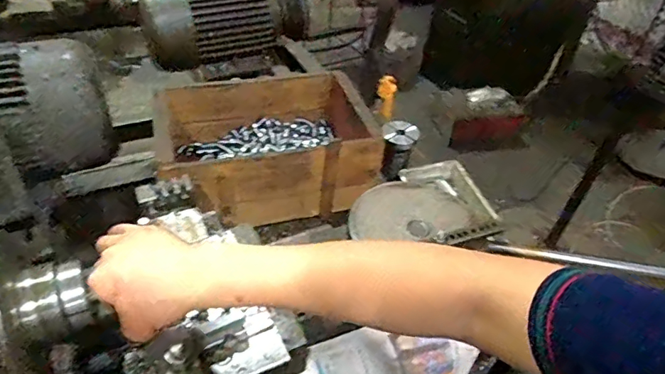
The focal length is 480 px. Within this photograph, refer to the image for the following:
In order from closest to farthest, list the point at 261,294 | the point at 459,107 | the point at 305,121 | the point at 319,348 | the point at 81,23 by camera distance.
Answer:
the point at 261,294 → the point at 319,348 → the point at 305,121 → the point at 81,23 → the point at 459,107

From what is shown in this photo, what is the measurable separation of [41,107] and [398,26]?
7.609 feet

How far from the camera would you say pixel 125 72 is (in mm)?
1223

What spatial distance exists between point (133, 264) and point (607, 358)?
0.339 metres

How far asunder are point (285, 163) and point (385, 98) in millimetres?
455

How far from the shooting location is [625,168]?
235.7 cm

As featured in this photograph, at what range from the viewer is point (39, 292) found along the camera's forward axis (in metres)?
0.427

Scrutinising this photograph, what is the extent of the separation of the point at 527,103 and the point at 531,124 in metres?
0.135

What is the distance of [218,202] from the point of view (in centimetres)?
75.2

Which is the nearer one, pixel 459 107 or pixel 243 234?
pixel 243 234

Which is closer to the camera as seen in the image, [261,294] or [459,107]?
[261,294]

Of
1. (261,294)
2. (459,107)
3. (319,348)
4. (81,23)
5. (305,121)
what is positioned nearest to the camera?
(261,294)

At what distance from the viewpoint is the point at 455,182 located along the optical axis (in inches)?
36.51

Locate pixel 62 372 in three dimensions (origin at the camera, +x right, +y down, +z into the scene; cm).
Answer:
(-29.3, 20.1, 51.8)

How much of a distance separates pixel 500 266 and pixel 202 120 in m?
0.720

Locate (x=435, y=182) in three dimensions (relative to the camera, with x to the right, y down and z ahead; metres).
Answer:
(0.200, -0.009, 0.931)

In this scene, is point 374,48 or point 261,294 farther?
point 374,48

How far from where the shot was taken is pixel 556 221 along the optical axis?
1.873 meters

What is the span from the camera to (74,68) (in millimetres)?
653

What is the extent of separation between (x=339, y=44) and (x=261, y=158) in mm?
2250

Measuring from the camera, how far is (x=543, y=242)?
6.307ft

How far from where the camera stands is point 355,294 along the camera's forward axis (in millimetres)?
347

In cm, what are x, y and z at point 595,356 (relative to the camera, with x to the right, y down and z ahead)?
(15.5, 10.0, 28.1)
